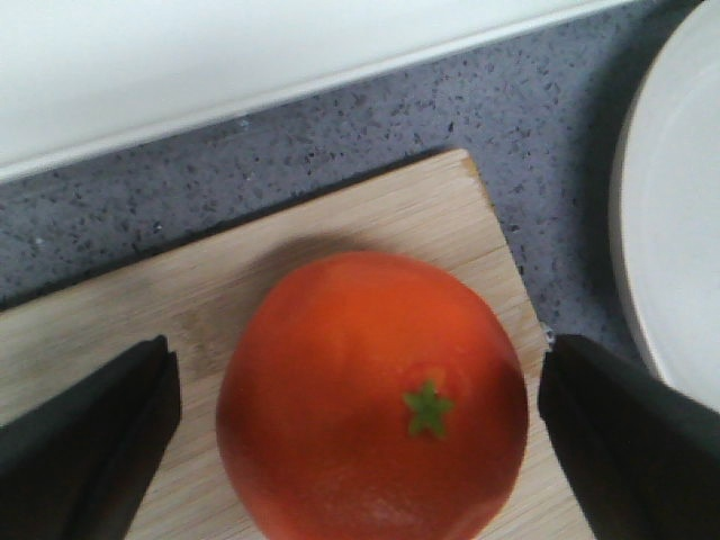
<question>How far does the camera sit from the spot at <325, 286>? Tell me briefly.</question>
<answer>Estimated at 11.8 cm.</answer>
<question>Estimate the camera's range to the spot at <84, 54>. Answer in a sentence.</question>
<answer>The camera is 16.0 cm from the spot at <84, 54>.</answer>
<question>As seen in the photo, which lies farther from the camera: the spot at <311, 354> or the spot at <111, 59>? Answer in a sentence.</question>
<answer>That would be the spot at <111, 59>.</answer>
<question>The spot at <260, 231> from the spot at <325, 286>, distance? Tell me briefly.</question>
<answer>Roughly 4.3 cm in a straight line.</answer>
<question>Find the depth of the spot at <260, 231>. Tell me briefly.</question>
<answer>Somewhere near 15.3 cm.</answer>
